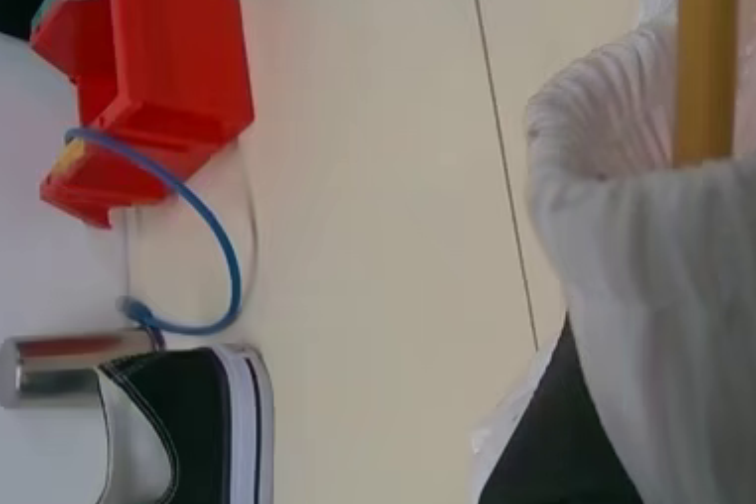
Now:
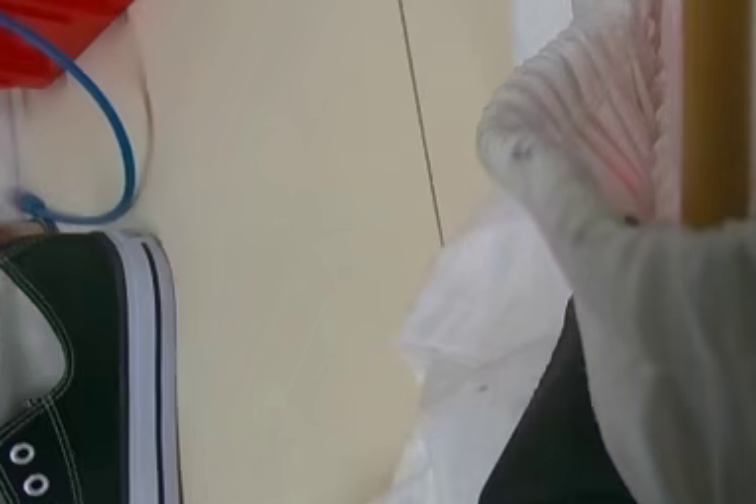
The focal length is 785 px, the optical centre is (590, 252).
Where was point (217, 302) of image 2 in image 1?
[315, 419]
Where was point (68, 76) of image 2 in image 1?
[179, 197]
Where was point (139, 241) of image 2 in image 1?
[243, 356]
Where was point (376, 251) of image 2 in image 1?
[474, 382]
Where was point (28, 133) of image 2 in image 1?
[140, 247]
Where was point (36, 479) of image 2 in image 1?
out of view
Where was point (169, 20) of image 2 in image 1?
[276, 149]
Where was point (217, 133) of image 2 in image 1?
[319, 257]
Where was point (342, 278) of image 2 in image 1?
[440, 406]
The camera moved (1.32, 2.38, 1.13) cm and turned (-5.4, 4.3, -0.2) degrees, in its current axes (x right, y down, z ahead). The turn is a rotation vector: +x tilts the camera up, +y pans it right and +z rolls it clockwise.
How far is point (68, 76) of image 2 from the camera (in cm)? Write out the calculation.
In image 1: (179, 197)
Lens distortion: too large to triangulate
Depth ~ 48.3 cm
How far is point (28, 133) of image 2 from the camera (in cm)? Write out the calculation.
In image 1: (140, 247)
Lens distortion: too large to triangulate
Depth ~ 51.6 cm
